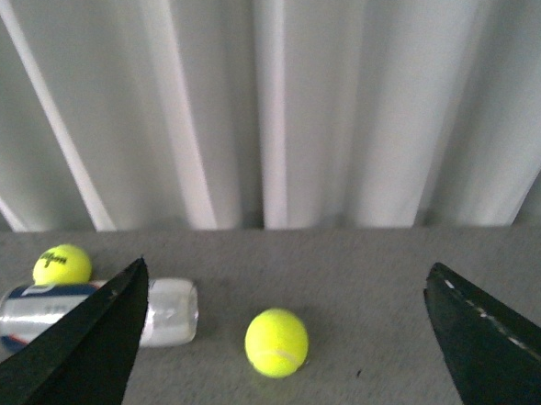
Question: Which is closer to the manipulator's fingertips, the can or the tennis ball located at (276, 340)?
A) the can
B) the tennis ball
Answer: B)

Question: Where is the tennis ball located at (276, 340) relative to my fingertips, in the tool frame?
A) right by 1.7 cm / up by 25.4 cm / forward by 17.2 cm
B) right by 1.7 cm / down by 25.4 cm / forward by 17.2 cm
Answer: B)

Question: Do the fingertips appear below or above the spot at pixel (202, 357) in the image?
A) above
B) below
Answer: A)

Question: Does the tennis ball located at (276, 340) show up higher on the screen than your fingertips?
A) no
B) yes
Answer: A)

